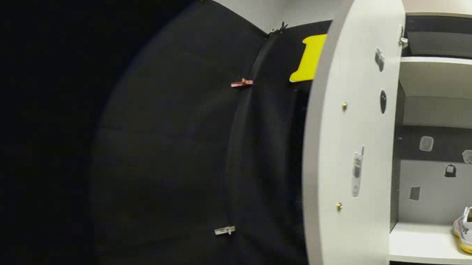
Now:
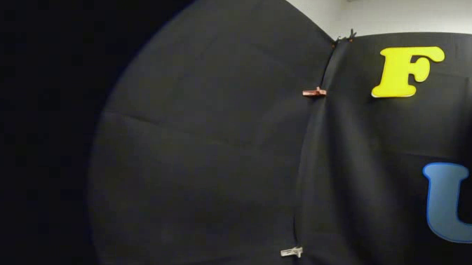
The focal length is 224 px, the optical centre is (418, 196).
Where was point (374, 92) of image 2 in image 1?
[291, 78]
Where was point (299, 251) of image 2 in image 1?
[231, 229]
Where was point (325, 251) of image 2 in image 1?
[253, 228]
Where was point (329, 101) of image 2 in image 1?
[255, 89]
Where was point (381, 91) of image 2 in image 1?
[297, 76]
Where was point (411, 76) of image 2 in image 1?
hidden
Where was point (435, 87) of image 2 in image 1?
hidden
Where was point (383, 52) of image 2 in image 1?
[305, 40]
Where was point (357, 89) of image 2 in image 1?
[279, 76]
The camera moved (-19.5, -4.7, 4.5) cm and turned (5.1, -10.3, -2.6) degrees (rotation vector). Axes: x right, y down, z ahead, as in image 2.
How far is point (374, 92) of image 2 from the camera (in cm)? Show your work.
Match in image 1: (291, 78)
Lens distortion: too large to triangulate
Depth by eye ≈ 80.8 cm
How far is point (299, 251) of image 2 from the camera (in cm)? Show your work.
Match in image 1: (231, 229)
Lens distortion: too large to triangulate
Depth by eye ≈ 76.7 cm
